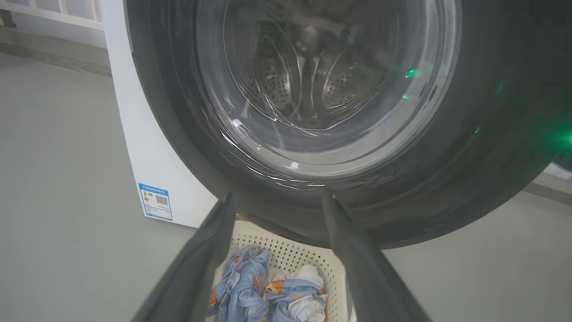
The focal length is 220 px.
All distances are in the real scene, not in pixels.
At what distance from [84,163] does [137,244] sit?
1.229ft

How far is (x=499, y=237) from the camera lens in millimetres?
869

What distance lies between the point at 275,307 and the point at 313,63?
0.449 metres

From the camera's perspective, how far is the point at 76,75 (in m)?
1.087

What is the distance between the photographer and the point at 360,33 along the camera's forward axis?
0.312m

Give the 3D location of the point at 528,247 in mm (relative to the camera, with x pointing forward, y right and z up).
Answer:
(854, 1001, -309)

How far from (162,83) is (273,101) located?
174mm

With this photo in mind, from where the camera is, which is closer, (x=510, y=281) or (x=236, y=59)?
(x=236, y=59)

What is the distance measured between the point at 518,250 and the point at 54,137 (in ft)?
5.839

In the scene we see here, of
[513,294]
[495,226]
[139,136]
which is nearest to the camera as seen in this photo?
[139,136]

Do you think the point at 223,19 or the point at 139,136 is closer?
the point at 223,19

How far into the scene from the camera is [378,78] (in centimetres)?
34.0

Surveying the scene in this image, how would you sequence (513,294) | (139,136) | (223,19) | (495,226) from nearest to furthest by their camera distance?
(223,19), (139,136), (513,294), (495,226)

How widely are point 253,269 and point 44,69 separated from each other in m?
1.517

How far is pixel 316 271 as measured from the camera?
0.462 meters

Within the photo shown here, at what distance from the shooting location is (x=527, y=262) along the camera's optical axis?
0.785 metres

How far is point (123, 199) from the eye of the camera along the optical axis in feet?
1.965

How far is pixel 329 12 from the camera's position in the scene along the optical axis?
0.300m

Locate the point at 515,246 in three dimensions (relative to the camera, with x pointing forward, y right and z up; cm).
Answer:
(84.5, 93.0, -29.8)

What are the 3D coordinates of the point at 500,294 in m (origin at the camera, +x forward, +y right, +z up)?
(0.644, 0.665, -0.375)

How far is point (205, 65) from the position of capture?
330mm

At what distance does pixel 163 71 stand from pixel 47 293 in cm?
48.1

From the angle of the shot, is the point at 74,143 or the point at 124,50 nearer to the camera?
the point at 124,50
